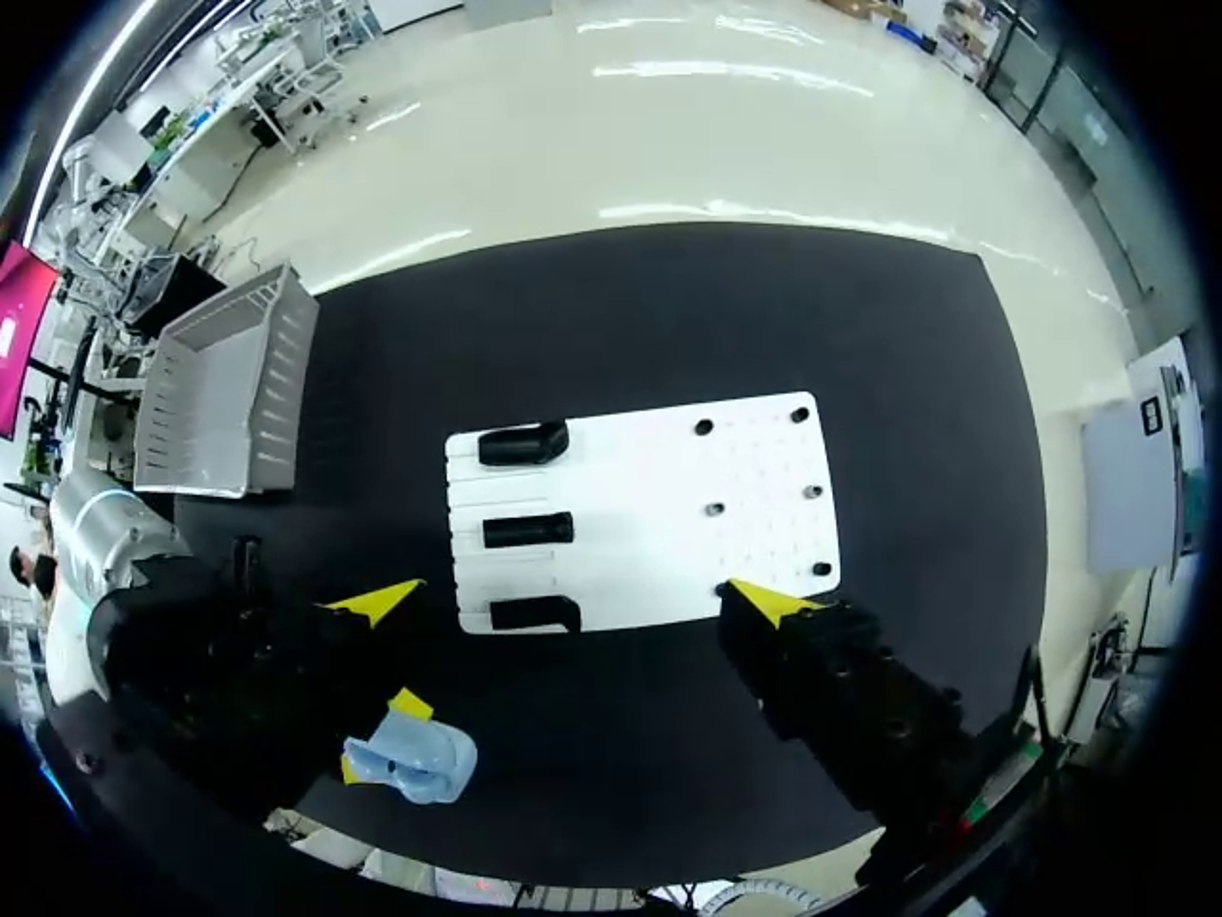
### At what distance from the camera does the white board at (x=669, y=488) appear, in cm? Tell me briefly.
The distance from the camera to the white board at (x=669, y=488) is 28.6 cm.

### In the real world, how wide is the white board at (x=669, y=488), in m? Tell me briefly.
The width across the white board at (x=669, y=488) works out to 0.159 m.

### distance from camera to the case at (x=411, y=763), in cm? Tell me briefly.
In camera coordinates, the case at (x=411, y=763) has a depth of 8.7 cm.

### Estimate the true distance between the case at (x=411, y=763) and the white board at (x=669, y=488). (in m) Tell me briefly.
The distance separating the case at (x=411, y=763) and the white board at (x=669, y=488) is roughly 0.239 m.

